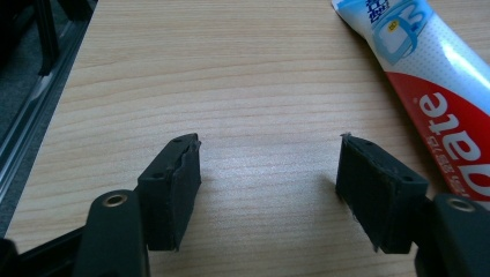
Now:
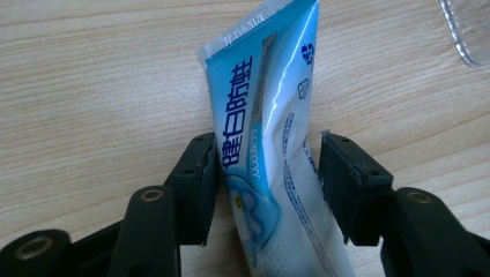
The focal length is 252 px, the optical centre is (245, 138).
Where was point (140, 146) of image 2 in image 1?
[291, 38]
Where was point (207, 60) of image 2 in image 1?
[338, 3]
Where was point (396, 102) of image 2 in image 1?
[478, 39]
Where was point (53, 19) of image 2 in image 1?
out of view
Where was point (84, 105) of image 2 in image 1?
[254, 16]
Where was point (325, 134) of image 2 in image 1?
on the gripper
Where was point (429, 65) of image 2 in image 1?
out of view
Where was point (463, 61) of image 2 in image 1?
out of view
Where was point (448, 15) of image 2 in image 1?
out of view
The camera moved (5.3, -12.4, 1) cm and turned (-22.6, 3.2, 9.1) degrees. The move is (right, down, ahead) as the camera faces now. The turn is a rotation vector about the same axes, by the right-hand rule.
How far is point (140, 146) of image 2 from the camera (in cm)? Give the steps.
In image 1: (291, 38)
Lens distortion: small
With the camera's turn undone = (291, 38) rotated by (22.6, -3.2, -9.1) degrees = (257, -113)
Parallax in y = -113 - 146 = -259 px
Pixels from centre = -113 - 138 = -251 px
Depth = (focal length × move down - pixels from centre × move ahead) / parallax = (252 × (-12.4) - (-251) × 1) / (-259) = (-3124.8 - (-251)) / (-259) = -2873.8 / (-259) = 11.1 cm
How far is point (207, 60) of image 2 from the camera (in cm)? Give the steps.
In image 1: (338, 3)
Lens distortion: small
With the camera's turn undone = (338, 3) rotated by (22.6, -3.2, -9.1) degrees = (315, -185)
Parallax in y = -185 - 60 = -245 px
Pixels from centre = -185 - 138 = -323 px
Depth = (focal length × move down - pixels from centre × move ahead) / parallax = (252 × (-12.4) - (-323) × 1) / (-245) = (-3124.8 - (-323)) / (-245) = -2801.8 / (-245) = 11.4 cm
